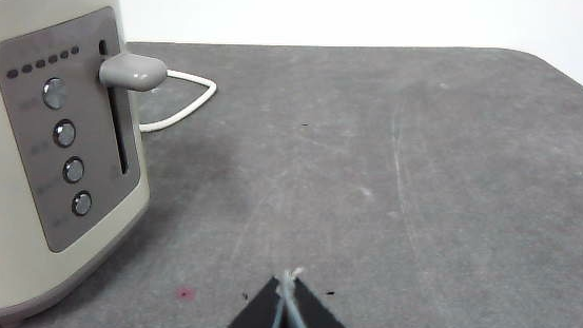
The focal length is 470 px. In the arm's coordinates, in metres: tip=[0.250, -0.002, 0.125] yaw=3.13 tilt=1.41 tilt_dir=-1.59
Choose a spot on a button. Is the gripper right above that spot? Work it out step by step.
Button: at (54, 88)
Going straight down, the gripper lands: below the picture
Offset right in the picture: about -0.112 m
Offset up in the picture: about 0.117 m
Picture right, in the arm's axes = (cos(yaw), sin(yaw)) = (cos(3.13), sin(3.13)) = (-1.000, 0.012)
Picture up, in the arm's axes = (-sin(yaw), cos(yaw)) = (-0.012, -1.000)
Move = offset right * picture right + offset up * picture up = -0.112 * (-1.000, 0.012) + 0.117 * (-0.012, -1.000) = (0.111, -0.118) m
Target = tip + move = (0.250, -0.002) + (0.111, -0.118) = (0.361, -0.120) m
Distance to move = sqrt(0.111^2 + (-0.118)^2) = 0.162 m
Lined up (within 0.02 m)? 0.162 >= 0.02, so no
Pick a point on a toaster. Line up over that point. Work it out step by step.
Toaster: at (49, 185)
Going straight down, the gripper lands: below the picture
Offset right in the picture: about -0.118 m
Offset up in the picture: about 0.102 m
Picture right, in the arm's axes = (cos(yaw), sin(yaw)) = (cos(3.13), sin(3.13)) = (-1.000, 0.012)
Picture up, in the arm's axes = (-sin(yaw), cos(yaw)) = (-0.012, -1.000)
Move = offset right * picture right + offset up * picture up = -0.118 * (-1.000, 0.012) + 0.102 * (-0.012, -1.000) = (0.117, -0.103) m
Target = tip + move = (0.250, -0.002) + (0.117, -0.103) = (0.367, -0.105) m
Distance to move = sqrt(0.117^2 + (-0.103)^2) = 0.156 m
Lined up already (within 0.02 m)? 0.156 >= 0.02, so no
